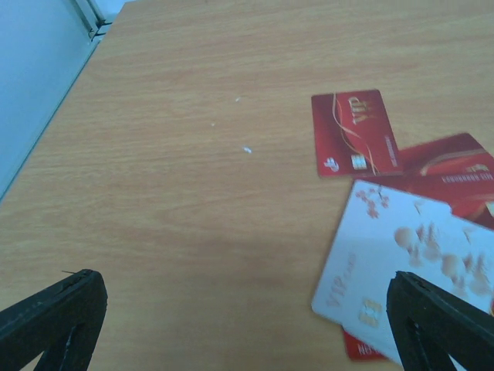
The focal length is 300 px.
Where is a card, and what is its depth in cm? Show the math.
Location: (356, 143)
Endpoints: (315, 137), (391, 131)
Size in pixels = √((391 - 315)² + (137 - 131)²) = 76 px
Actual size ≈ 5.4 cm
Depth = focal length × actual size / size in pixels = 300 × 5.4 / 76 = 21.3 cm
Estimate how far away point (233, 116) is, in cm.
25.6
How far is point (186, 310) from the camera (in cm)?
16.9
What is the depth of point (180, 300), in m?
0.173
